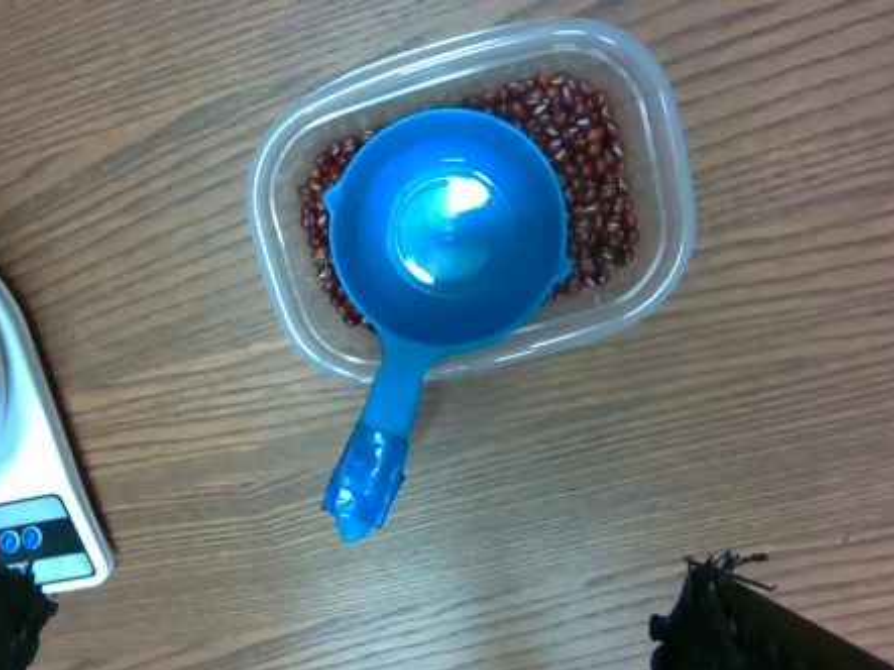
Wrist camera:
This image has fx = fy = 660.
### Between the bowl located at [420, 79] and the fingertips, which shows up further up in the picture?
The bowl located at [420, 79].

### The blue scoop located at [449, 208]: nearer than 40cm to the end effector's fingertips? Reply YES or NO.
YES.

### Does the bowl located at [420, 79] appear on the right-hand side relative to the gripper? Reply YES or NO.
YES.

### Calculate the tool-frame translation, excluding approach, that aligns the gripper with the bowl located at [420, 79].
2.1cm right / 6.5cm up.

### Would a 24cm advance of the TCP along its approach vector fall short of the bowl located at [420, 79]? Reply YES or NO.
NO.

